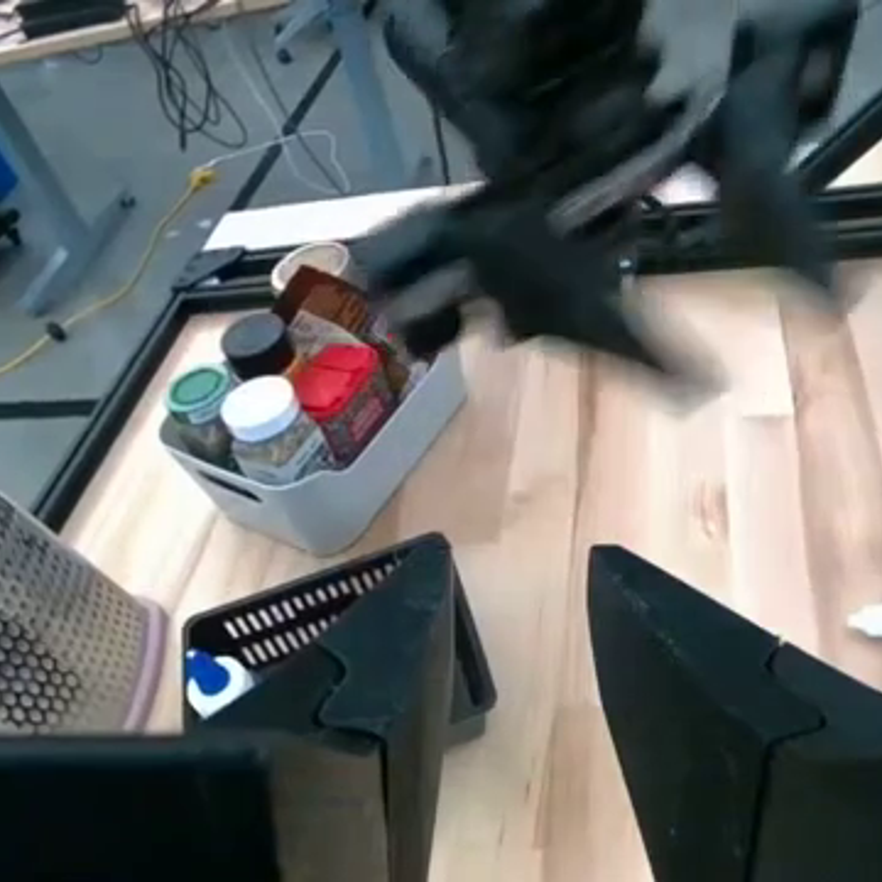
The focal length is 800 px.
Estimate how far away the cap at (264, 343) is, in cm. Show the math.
True size: about 4.0 cm
Endpoints: (227, 356), (288, 336)
Apparent size = sqrt((288 - 227)^2 + (356 - 336)^2) = 64 px
Distance from the camera = focal length * true size / apparent size = 800 * 4.0 / 64 = 50.0 cm
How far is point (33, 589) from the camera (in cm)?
42.1
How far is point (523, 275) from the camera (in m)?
0.24
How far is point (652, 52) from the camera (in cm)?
24.4
